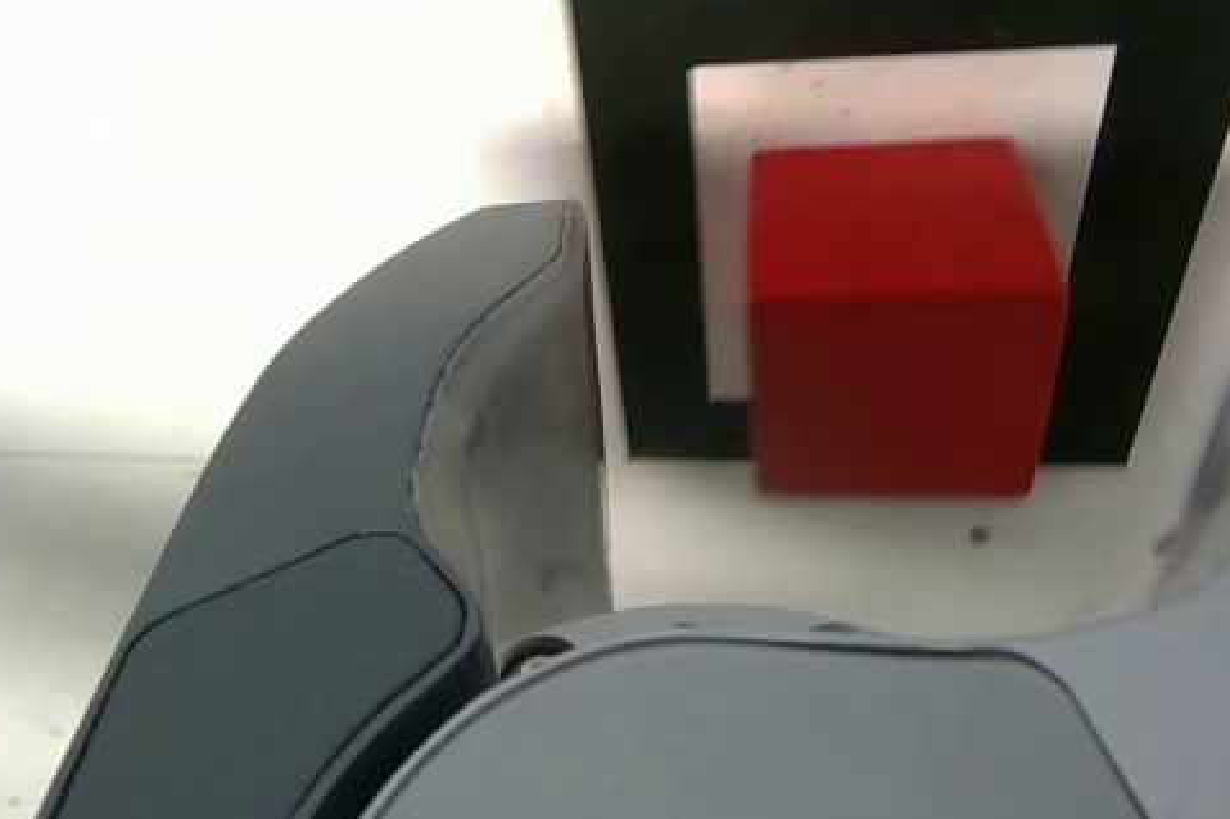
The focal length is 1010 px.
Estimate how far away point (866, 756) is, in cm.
5.4
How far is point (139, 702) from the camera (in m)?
0.07
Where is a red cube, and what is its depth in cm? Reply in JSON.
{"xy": [905, 275], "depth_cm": 13.2}
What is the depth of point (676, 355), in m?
0.19
